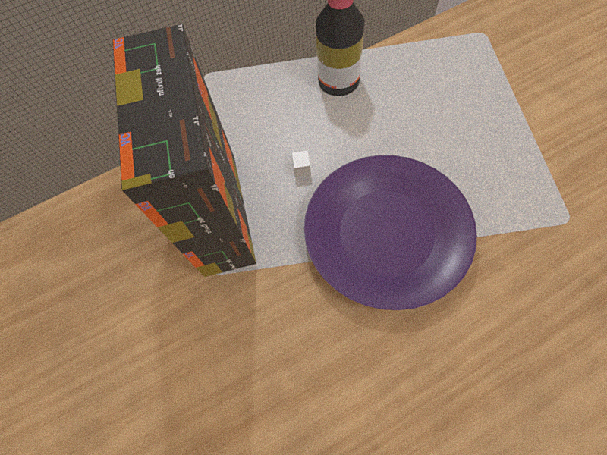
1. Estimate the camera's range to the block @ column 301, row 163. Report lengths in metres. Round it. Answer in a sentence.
I'd estimate 0.51 m.
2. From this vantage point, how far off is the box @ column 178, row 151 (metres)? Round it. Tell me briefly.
About 0.30 m from the camera.
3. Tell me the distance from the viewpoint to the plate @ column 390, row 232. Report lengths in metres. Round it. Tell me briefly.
0.48 m.
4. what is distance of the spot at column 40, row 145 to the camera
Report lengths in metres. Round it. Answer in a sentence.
Its depth is about 0.86 m.
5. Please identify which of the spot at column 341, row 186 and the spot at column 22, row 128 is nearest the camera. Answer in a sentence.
Pretty sure it's the spot at column 341, row 186.
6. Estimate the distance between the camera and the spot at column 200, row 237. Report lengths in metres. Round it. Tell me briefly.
About 0.38 m.
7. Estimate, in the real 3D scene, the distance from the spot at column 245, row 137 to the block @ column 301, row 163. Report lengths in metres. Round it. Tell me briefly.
Best guess: 0.10 m.
